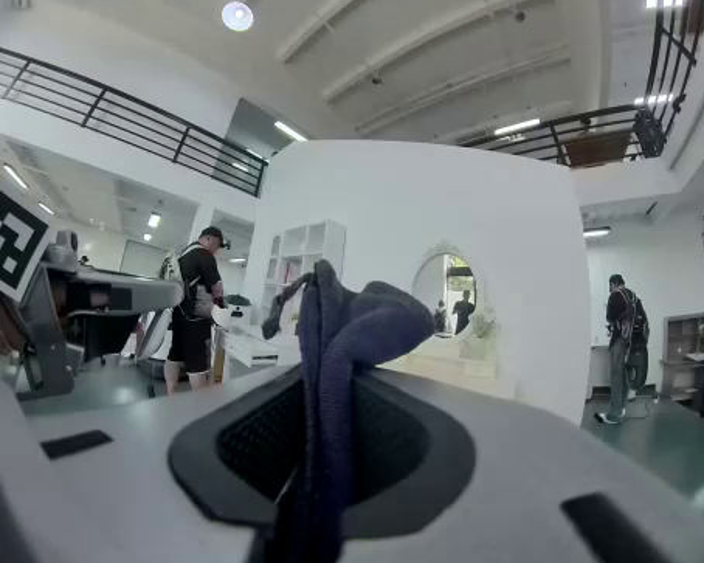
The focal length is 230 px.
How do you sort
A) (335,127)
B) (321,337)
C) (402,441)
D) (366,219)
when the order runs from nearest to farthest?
1. (402,441)
2. (321,337)
3. (366,219)
4. (335,127)

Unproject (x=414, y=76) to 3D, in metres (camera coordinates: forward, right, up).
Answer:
(3.923, 1.512, 4.407)

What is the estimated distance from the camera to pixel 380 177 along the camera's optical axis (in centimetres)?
213.7

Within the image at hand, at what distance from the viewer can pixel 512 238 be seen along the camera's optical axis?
1.352 meters

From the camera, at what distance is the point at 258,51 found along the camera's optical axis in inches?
124.93

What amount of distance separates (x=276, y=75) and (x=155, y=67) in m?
2.553

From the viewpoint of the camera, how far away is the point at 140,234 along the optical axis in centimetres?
446.1

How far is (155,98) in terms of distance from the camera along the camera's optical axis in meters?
2.322

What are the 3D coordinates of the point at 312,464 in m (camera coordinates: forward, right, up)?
(0.097, -0.016, -0.087)

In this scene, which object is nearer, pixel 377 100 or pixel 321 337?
pixel 321 337

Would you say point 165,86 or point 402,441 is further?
point 165,86

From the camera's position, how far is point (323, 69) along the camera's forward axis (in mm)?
3893

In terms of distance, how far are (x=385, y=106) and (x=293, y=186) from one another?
12.262 ft

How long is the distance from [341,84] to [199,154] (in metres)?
3.561

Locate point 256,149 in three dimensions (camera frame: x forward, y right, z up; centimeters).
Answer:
(414.7, -198.6, 275.2)

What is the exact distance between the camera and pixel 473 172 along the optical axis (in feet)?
5.118

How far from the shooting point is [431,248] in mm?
1693

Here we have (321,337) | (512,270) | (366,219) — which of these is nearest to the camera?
(321,337)

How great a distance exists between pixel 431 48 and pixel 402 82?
103.6 centimetres

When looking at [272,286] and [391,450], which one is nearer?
[391,450]

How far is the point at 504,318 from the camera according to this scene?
132.0cm

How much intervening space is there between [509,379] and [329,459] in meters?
1.570

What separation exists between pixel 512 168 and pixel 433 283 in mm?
1011
